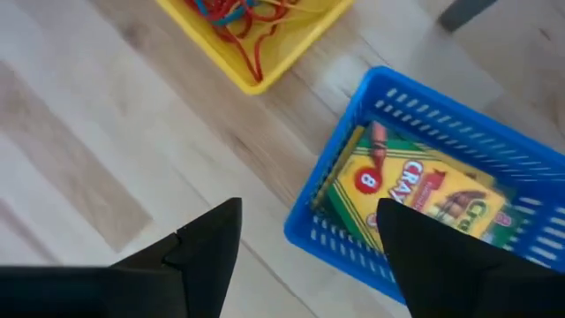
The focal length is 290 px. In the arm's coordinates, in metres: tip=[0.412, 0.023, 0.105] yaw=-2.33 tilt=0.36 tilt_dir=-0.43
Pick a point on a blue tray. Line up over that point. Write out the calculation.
Blue tray: at (352, 242)
Spot straight below the gripper: (313, 190)
Gap right in the picture ~ 0.026 m
Gap up in the picture ~ -0.039 m
Picture right, in the arm's axes = (cos(yaw), sin(yaw)) = (cos(-2.33), sin(-2.33)) = (-0.688, -0.725)
Picture up, in the arm's axes = (-sin(yaw), cos(yaw)) = (0.725, -0.688)
Move = gap right * picture right + gap up * picture up = 0.026 * (-0.688, -0.725) + (-0.039) * (0.725, -0.688) = (-0.046, 0.008) m
Target = tip + move = (0.412, 0.023) + (-0.046, 0.008) = (0.366, 0.031) m
Distance to move = sqrt((-0.046)**2 + 0.008**2) = 0.047 m
Already lined up (within 0.02 m)? 0.047 >= 0.02, so no
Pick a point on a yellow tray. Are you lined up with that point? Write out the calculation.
Yellow tray: at (252, 53)
Spot straight below the gripper: (313, 190)
Gap right in the picture ~ -0.048 m
Gap up in the picture ~ 0.097 m
Picture right, in the arm's axes = (cos(yaw), sin(yaw)) = (cos(-2.33), sin(-2.33)) = (-0.688, -0.725)
Picture up, in the arm's axes = (-sin(yaw), cos(yaw)) = (0.725, -0.688)
Move = gap right * picture right + gap up * picture up = -0.048 * (-0.688, -0.725) + 0.097 * (0.725, -0.688) = (0.103, -0.032) m
Target = tip + move = (0.412, 0.023) + (0.103, -0.032) = (0.515, -0.009) m
Distance to move = sqrt(0.103**2 + (-0.032)**2) = 0.108 m
Lined up (within 0.02 m)? 0.108 >= 0.02, so no
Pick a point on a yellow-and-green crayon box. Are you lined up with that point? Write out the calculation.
Yellow-and-green crayon box: at (415, 191)
Spot straight below the gripper: (313, 190)
Gap right in the picture ~ 0.064 m
Gap up in the picture ~ -0.003 m
Picture right, in the arm's axes = (cos(yaw), sin(yaw)) = (cos(-2.33), sin(-2.33)) = (-0.688, -0.725)
Picture up, in the arm's axes = (-sin(yaw), cos(yaw)) = (0.725, -0.688)
Move = gap right * picture right + gap up * picture up = 0.064 * (-0.688, -0.725) + (-0.003) * (0.725, -0.688) = (-0.046, -0.044) m
Target = tip + move = (0.412, 0.023) + (-0.046, -0.044) = (0.366, -0.021) m
Distance to move = sqrt((-0.046)**2 + (-0.044)**2) = 0.064 m
Lined up (within 0.02 m)? 0.064 >= 0.02, so no
